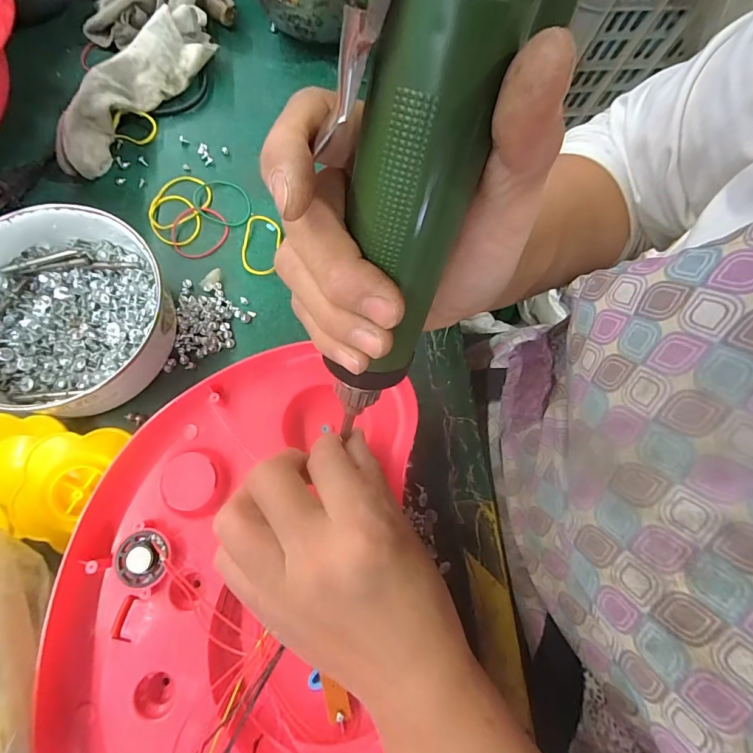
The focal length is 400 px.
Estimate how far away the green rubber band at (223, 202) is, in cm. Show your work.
Opposite edges: (205, 182), (243, 226)
True size ≈ 5.1 cm
Size in pixels = √((243 - 205)² + (226 - 182)²) = 58 px
Depth = focal length · true size / size in pixels = 400 · 5.1 / 58 = 35.2 cm
